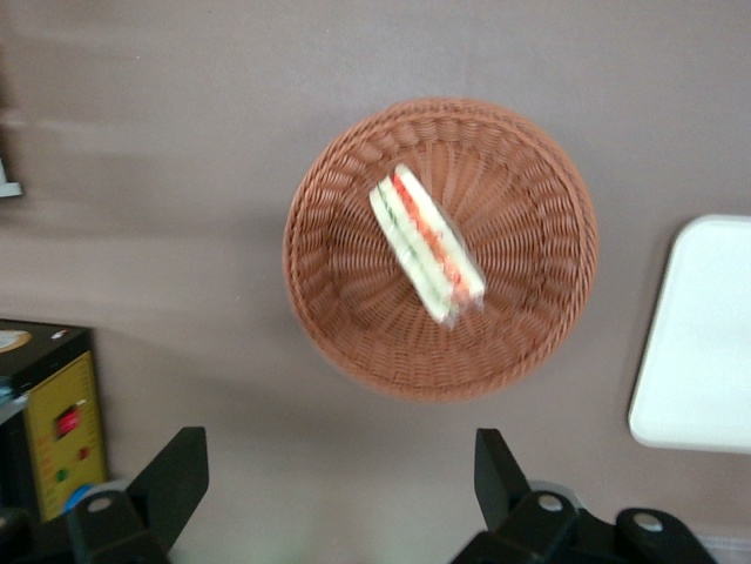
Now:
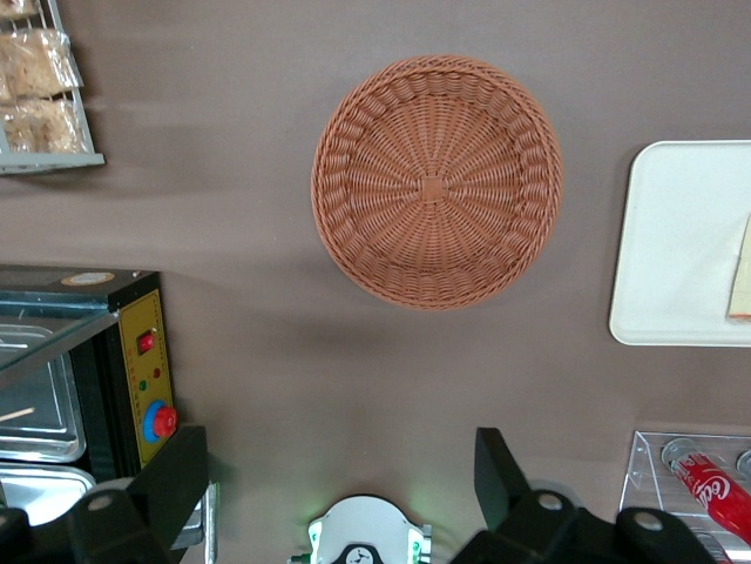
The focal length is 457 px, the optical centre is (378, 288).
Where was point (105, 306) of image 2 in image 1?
[7, 390]
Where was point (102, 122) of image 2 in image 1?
[19, 143]
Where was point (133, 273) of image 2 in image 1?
[55, 333]
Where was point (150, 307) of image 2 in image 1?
[76, 376]
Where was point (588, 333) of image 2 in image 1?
[603, 424]
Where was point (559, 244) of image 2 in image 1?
[579, 325]
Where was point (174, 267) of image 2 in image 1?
[110, 323]
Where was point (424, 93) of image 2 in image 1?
[431, 138]
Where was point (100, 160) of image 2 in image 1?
[15, 191]
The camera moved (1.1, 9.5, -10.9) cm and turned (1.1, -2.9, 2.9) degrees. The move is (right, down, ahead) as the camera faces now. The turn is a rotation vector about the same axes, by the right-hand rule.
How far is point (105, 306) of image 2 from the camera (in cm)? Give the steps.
Match in image 1: (7, 390)
Lens distortion: small
With the camera's turn undone = (7, 390) rotated by (-1.1, 2.9, -2.9) degrees = (48, 413)
Disparity in y = 413 - 306 = 107 px
Pixels from centre = 413 - 288 = 125 px
Depth = (focal length × move down - pixels from centre × move ahead) / disparity = (457 × 9.5 - 125 × (-10.9)) / 107 = (4341.5 - (-1362.5)) / 107 = 5704 / 107 = 53.3 cm
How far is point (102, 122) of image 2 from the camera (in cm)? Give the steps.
Match in image 1: (19, 143)
Lens distortion: small
With the camera's turn undone = (19, 143) rotated by (-1.1, 2.9, -2.9) degrees = (51, 175)
Disparity in y = 175 - 122 = 53 px
Pixels from centre = 175 - 288 = -113 px
Depth = (focal length × move down - pixels from centre × move ahead) / disparity = (457 × 9.5 - (-113) × (-10.9)) / 53 = (4341.5 - 1231.7) / 53 = 3109.8 / 53 = 58.7 cm
